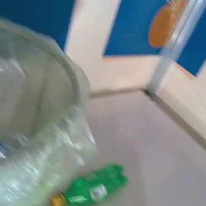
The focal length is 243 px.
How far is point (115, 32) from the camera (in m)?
0.661
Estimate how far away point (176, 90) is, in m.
0.852
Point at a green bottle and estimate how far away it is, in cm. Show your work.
Position in the image: (91, 187)
Edge pixels: (51, 205), (125, 175)
Apparent size = √((125 - 51)² + (205 - 175)²) = 80 px
Real size ≈ 15.7 cm
Depth = focal length · real size / apparent size = 243 · 15.7 / 80 = 47.7 cm
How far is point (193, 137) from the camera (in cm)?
77.8
